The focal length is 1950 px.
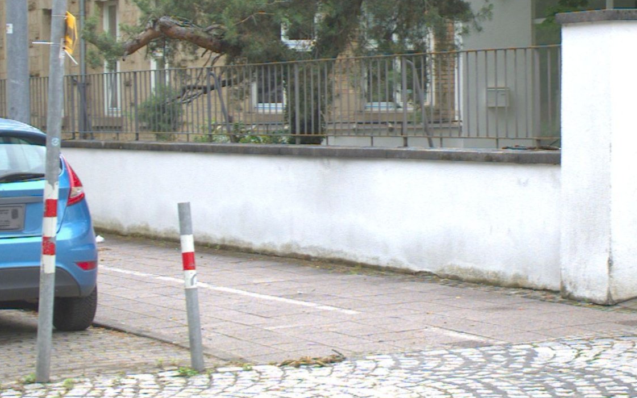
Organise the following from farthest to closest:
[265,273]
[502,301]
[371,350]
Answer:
1. [265,273]
2. [502,301]
3. [371,350]

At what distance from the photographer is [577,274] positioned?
43.6ft

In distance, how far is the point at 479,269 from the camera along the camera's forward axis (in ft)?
47.4

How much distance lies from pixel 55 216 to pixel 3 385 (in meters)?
1.19

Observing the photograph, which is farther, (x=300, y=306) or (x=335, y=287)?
(x=335, y=287)

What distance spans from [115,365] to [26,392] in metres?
0.87

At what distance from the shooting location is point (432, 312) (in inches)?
514

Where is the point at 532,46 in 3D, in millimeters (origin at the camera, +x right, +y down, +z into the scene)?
(3488, -2478, 31833)

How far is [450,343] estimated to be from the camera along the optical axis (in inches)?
457

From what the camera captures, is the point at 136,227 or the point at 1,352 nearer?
the point at 1,352

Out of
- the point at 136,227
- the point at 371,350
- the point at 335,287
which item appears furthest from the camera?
the point at 136,227

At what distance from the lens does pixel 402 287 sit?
47.8 ft

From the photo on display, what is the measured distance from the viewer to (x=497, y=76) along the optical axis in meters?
31.8

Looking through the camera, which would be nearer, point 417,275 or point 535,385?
point 535,385

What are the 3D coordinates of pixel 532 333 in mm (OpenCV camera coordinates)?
(1284, 806, 11762)

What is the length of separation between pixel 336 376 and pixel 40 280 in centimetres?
251

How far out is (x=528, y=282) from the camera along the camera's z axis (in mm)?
13843

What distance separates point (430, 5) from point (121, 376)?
16.3 meters

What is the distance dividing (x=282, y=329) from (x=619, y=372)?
2800mm

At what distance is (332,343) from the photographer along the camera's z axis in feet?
38.5

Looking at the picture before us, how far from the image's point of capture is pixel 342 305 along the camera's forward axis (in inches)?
538

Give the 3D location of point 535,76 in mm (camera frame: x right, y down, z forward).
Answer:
(3542, -1980, 31830)

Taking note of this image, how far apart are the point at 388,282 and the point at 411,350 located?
367 cm
